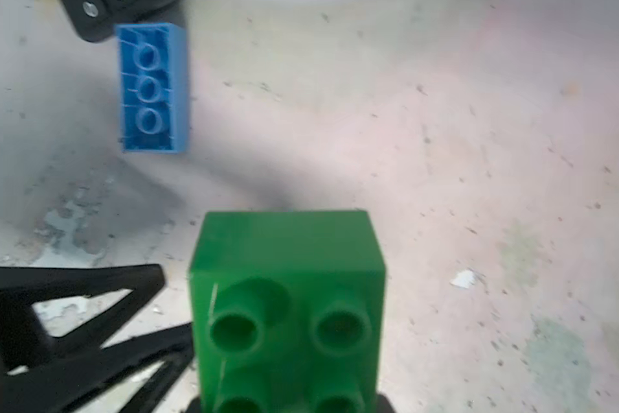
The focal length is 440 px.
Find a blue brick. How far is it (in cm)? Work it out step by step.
Pixel: (149, 43)
Edge pixels: (122, 90), (188, 86)
Size in pixels = sqrt((188 - 122)^2 + (90 - 86)^2) = 66 px
Real size ≈ 3.7 cm
Distance = focal length * real size / size in pixels = 440 * 3.7 / 66 = 24.7 cm
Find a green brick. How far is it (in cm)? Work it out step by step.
Pixel: (287, 272)
Edge pixels: (199, 374), (376, 373)
Size in pixels = sqrt((376 - 199)^2 + (374 - 373)^2) = 177 px
Real size ≈ 3.1 cm
Distance = focal length * real size / size in pixels = 440 * 3.1 / 177 = 7.7 cm
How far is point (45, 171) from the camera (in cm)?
27.8
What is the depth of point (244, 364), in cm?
7.6
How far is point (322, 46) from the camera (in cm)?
24.1
